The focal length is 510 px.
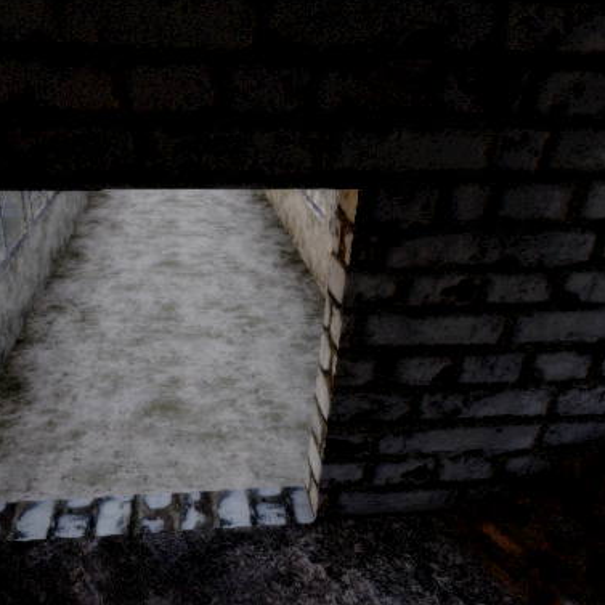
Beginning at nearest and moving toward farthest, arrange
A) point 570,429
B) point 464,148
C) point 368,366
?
point 464,148
point 368,366
point 570,429

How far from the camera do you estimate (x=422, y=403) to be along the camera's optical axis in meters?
3.17

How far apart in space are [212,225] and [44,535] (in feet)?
19.6

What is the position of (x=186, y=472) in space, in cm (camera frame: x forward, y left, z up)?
(368, 84, -122)

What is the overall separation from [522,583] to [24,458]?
3.31 meters

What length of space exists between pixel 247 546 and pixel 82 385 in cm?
212

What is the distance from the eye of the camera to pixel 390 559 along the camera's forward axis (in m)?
3.31

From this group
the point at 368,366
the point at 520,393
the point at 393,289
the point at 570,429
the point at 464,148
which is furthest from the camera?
the point at 570,429

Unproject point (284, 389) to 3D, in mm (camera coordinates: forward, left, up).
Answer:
(4677, 182, -770)

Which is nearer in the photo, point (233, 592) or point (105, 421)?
point (233, 592)

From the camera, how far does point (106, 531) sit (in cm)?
316

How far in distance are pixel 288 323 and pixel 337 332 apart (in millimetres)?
2905

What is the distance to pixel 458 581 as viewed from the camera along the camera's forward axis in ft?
10.6

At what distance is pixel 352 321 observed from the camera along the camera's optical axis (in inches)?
110

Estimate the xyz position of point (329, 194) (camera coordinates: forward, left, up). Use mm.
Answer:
(6043, -291, 1261)

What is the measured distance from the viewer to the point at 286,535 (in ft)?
11.0

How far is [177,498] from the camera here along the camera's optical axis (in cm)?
346

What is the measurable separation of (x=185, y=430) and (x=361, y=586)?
1677 millimetres

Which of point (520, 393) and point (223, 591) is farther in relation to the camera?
point (520, 393)

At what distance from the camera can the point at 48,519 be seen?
3175 millimetres

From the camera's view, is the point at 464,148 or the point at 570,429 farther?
the point at 570,429

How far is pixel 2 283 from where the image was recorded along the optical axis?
14.7ft

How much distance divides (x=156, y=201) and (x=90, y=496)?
22.7ft
